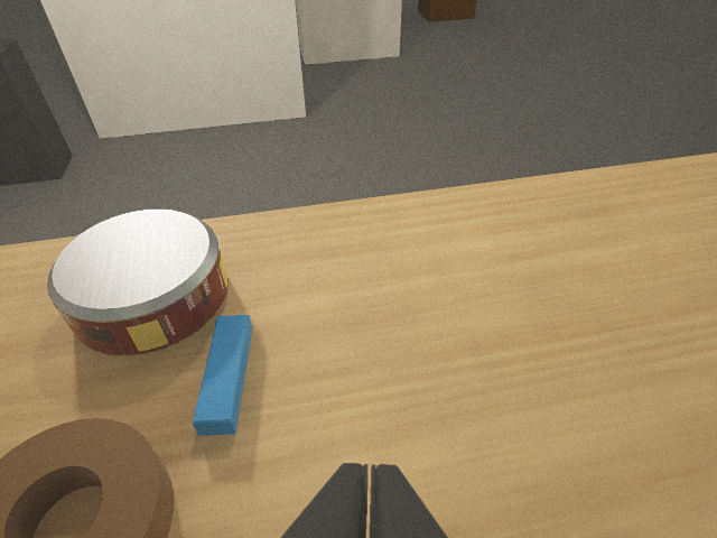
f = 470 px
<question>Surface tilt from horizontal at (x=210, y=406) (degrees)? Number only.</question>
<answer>0</answer>
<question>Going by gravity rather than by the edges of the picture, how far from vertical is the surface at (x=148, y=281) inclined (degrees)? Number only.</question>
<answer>90</answer>
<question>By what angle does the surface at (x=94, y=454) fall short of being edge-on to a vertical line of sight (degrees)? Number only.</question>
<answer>90</answer>
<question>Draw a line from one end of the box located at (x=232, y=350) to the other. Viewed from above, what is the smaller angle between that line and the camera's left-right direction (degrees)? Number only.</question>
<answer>88</answer>
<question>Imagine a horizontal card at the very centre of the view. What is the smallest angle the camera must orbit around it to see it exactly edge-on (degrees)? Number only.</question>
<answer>43</answer>
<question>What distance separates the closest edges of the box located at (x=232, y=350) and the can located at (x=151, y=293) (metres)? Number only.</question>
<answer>0.007</answer>
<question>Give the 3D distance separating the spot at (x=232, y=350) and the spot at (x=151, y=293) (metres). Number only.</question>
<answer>0.047</answer>
